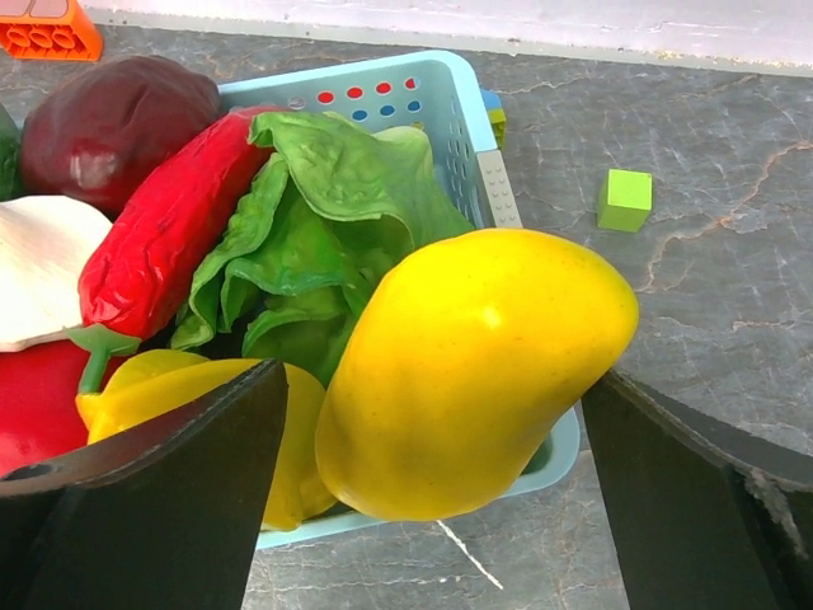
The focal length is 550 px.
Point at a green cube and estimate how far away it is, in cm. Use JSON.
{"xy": [623, 210], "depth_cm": 30.8}
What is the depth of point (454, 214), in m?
0.20
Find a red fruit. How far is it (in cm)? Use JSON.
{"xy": [5, 425], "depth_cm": 16.0}
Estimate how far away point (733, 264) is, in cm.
31.6
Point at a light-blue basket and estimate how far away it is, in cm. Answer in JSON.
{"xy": [417, 88], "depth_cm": 28.0}
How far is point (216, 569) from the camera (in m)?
0.10
